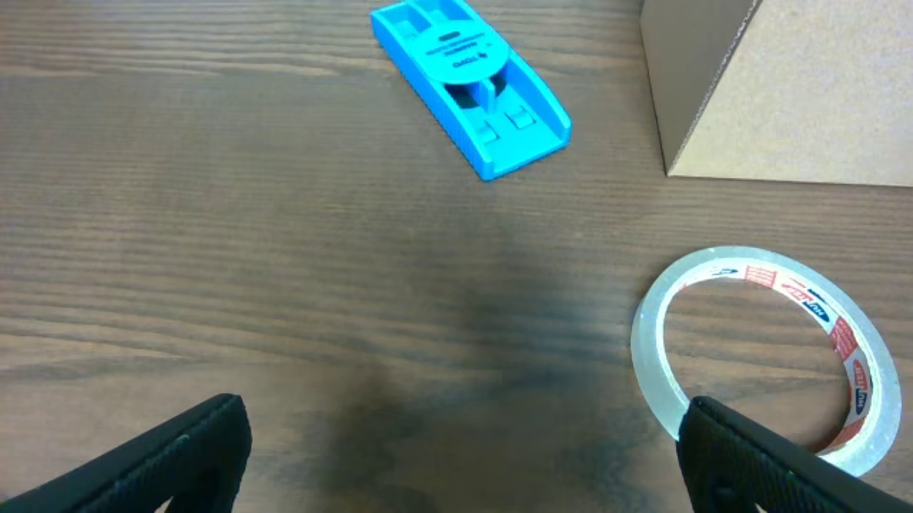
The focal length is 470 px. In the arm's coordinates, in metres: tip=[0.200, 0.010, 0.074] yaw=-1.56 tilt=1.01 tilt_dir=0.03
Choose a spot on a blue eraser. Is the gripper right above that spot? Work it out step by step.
Blue eraser: pixel (492, 104)
Going straight down, the gripper lands at: (464, 471)
Error right in the image ≈ 0.016 m
Error up in the image ≈ 0.175 m
Image right, in the arm's axes = (cos(yaw), sin(yaw)) = (cos(-1.56), sin(-1.56)) = (0.011, -1.000)
Image up, in the arm's axes = (-sin(yaw), cos(yaw)) = (1.000, 0.011)
Move = error right × image right + error up × image up = 0.016 × (0.011, -1.000) + 0.175 × (1.000, 0.011) = (0.175, -0.014) m
New position = tip + move = (0.200, 0.010) + (0.175, -0.014) = (0.375, -0.004) m
Distance to move = √(0.175² + (-0.014)²) = 0.176 m
Lined up (within 0.02 m)? 0.176 ≥ 0.02, so no
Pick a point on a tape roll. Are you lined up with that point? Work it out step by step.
Tape roll: pixel (858, 449)
Going straight down, the gripper lands at: (464, 471)
Error right in the image ≈ 0.133 m
Error up in the image ≈ 0.006 m
Image right, in the arm's axes = (cos(yaw), sin(yaw)) = (cos(-1.56), sin(-1.56)) = (0.011, -1.000)
Image up, in the arm's axes = (-sin(yaw), cos(yaw)) = (1.000, 0.011)
Move = error right × image right + error up × image up = 0.133 × (0.011, -1.000) + 0.006 × (1.000, 0.011) = (0.007, -0.133) m
New position = tip + move = (0.200, 0.010) + (0.007, -0.133) = (0.207, -0.123) m
Distance to move = √(0.007² + (-0.133)²) = 0.133 m
Lined up (within 0.02 m)? 0.133 ≥ 0.02, so no
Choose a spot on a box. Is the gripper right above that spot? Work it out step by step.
Box: pixel (781, 73)
Going straight down, the gripper lands at: (464, 471)
Error right in the image ≈ 0.122 m
Error up in the image ≈ 0.132 m
Image right, in the arm's axes = (cos(yaw), sin(yaw)) = (cos(-1.56), sin(-1.56)) = (0.011, -1.000)
Image up, in the arm's axes = (-sin(yaw), cos(yaw)) = (1.000, 0.011)
Move = error right × image right + error up × image up = 0.122 × (0.011, -1.000) + 0.132 × (1.000, 0.011) = (0.133, -0.121) m
New position = tip + move = (0.200, 0.010) + (0.133, -0.121) = (0.333, -0.111) m
Distance to move = √(0.133² + (-0.121)²) = 0.180 m
Lined up (within 0.02 m)? 0.180 ≥ 0.02, so no
